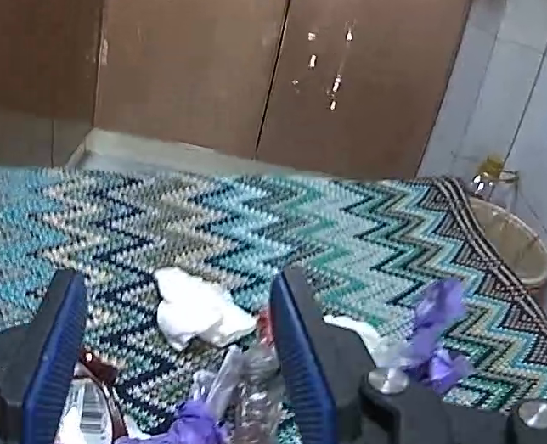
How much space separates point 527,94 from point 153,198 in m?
0.997

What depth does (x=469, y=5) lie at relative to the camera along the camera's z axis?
1166 millimetres

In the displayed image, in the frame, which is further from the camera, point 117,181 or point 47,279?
point 117,181

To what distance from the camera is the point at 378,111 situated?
133.2 centimetres

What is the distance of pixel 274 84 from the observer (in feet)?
4.217

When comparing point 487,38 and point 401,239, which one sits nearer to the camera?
point 401,239

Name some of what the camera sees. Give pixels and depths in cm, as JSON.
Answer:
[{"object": "dark red wrapper", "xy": [93, 402], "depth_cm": 26.3}, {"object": "zigzag-patterned mat", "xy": [34, 245], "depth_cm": 38.3}, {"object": "purple plastic bag", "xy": [178, 436], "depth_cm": 26.2}, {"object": "white crumpled tissue", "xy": [197, 306], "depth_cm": 36.3}]

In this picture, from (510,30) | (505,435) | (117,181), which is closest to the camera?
(505,435)

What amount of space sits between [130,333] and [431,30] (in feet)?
3.716

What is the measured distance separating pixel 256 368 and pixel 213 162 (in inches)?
44.73

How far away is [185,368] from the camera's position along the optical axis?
336 mm

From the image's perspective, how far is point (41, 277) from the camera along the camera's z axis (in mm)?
361

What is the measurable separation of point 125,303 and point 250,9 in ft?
3.239

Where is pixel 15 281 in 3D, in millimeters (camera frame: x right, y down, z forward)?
(-186, 49, 349)

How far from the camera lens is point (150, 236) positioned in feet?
1.427

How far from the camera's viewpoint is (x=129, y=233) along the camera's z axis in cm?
43.0

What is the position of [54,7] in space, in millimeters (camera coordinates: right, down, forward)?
(-396, -392, 837)

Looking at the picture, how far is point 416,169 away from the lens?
1.433 metres
